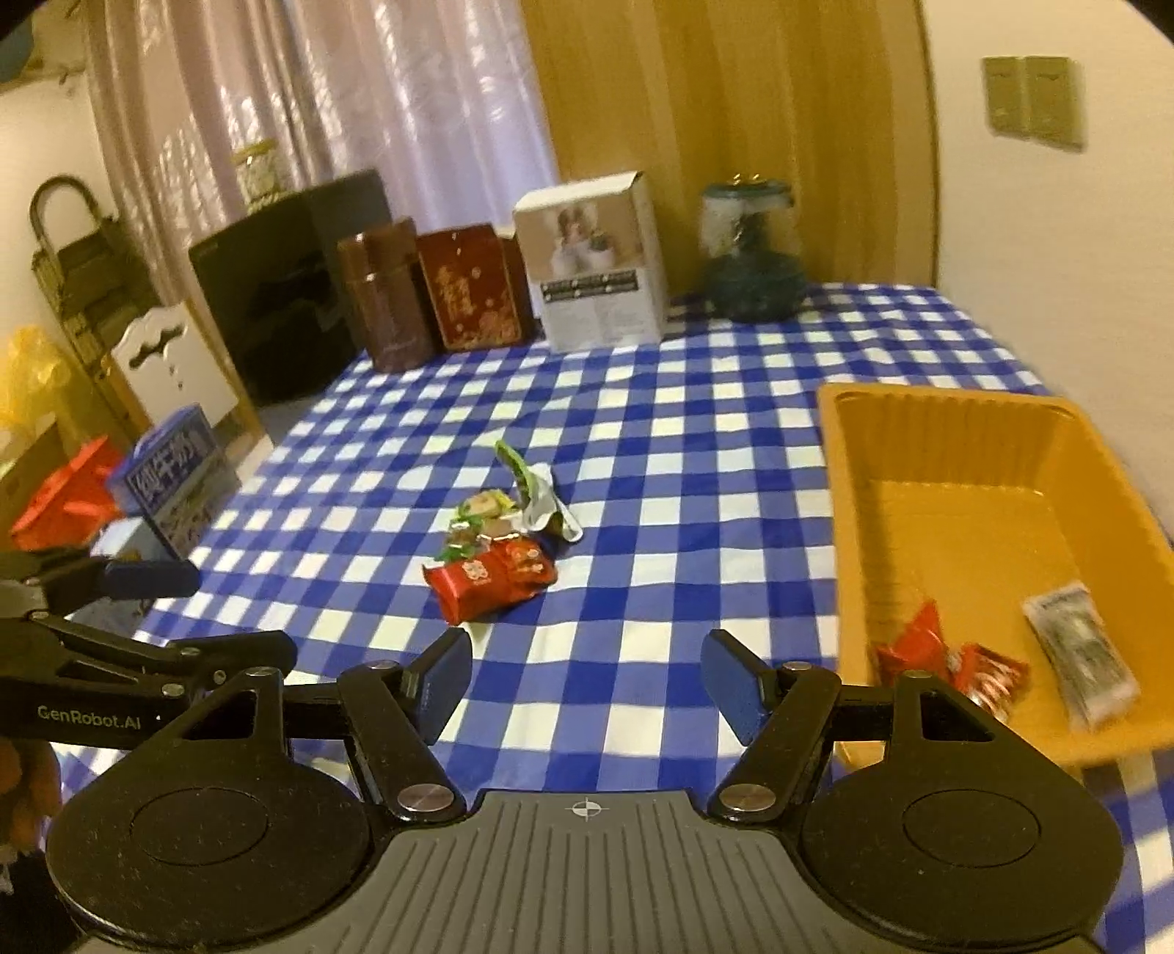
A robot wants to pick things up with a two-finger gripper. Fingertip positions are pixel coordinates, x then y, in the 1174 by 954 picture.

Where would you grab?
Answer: [[506, 504], [564, 483]]

